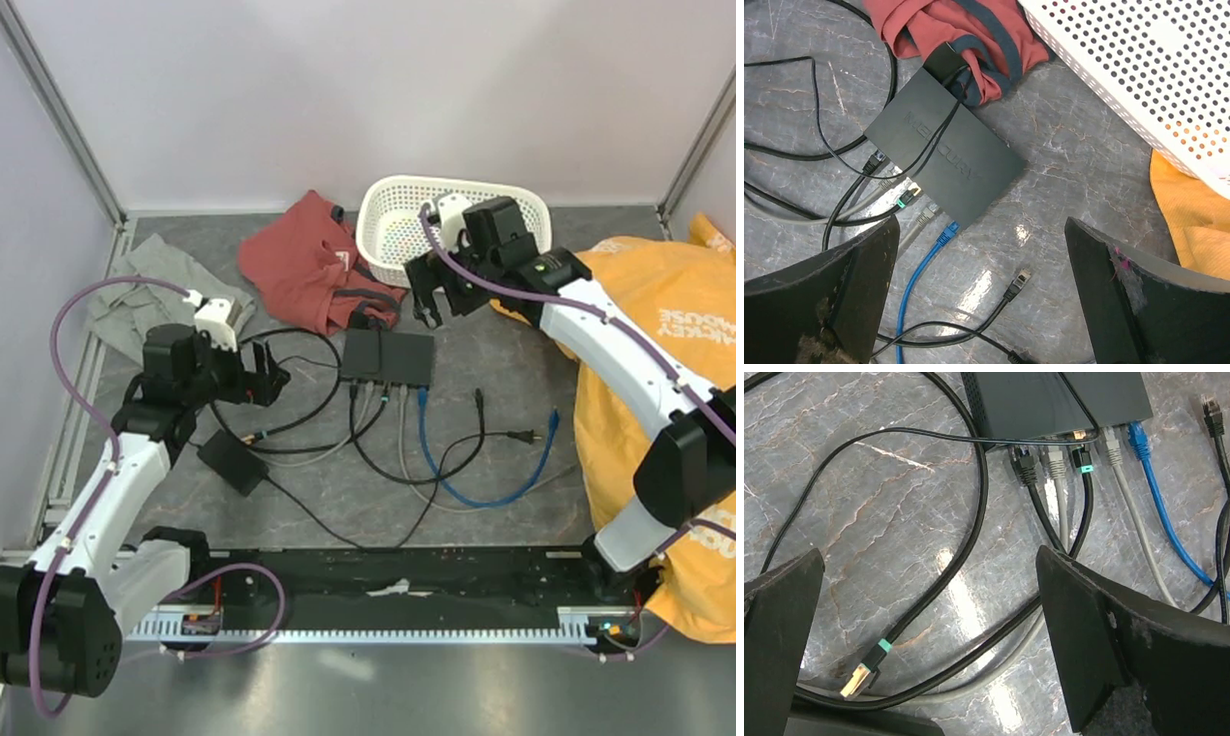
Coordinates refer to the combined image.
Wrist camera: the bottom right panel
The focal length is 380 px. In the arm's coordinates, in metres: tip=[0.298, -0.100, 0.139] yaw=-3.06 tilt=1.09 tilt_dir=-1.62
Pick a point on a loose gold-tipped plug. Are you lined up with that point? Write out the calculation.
Loose gold-tipped plug: pixel (858, 678)
Where the gripper would land if lowered vertically: (886, 570)
Error right in the picture ≈ -0.018 m
Error up in the picture ≈ -0.070 m
Picture right, in the arm's axes = (cos(yaw), sin(yaw)) = (cos(-3.06), sin(-3.06)) = (-0.997, -0.082)
Picture up, in the arm's axes = (-sin(yaw), cos(yaw)) = (0.082, -0.997)
Move = error right × picture right + error up × picture up = -0.018 × (-0.997, -0.082) + (-0.070) × (0.082, -0.997) = (0.012, 0.071) m
Target = tip + move = (0.298, -0.100) + (0.012, 0.071) = (0.310, -0.029) m
Distance to move = √(0.012² + 0.071²) = 0.072 m
Lined up (within 0.02 m)? 0.072 ≥ 0.02, so no
